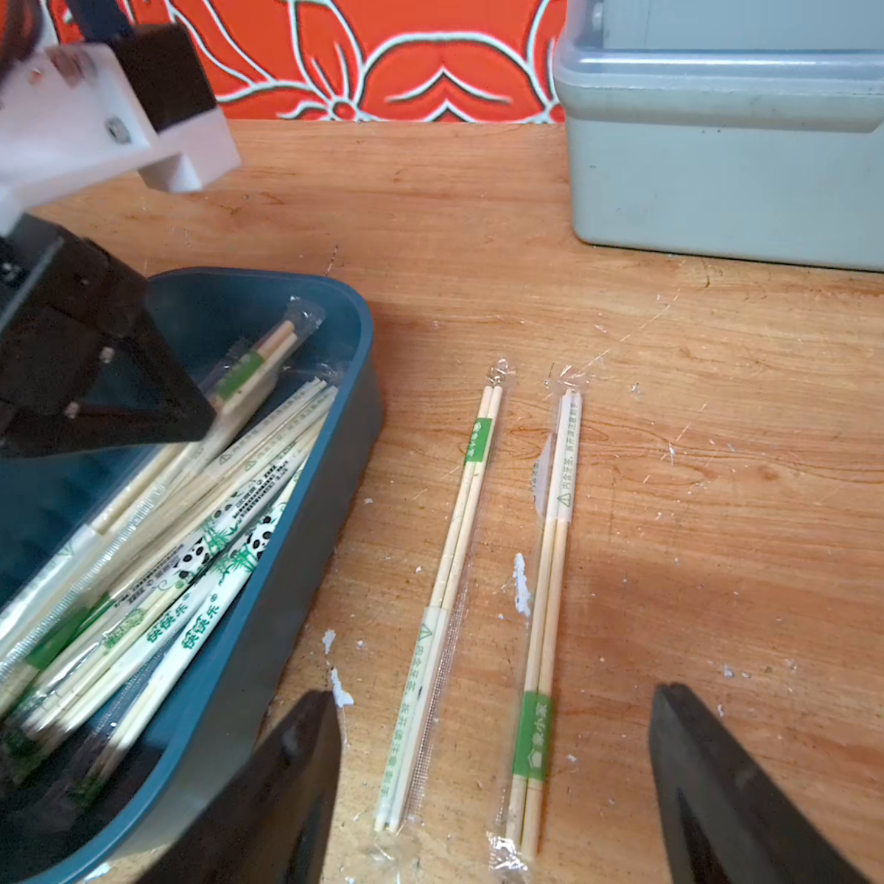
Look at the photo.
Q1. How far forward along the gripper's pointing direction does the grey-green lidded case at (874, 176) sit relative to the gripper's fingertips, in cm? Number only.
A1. 23.1

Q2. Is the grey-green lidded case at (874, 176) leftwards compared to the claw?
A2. Nope.

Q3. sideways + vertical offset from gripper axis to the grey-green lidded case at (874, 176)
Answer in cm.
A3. right: 20.0, then up: 8.4

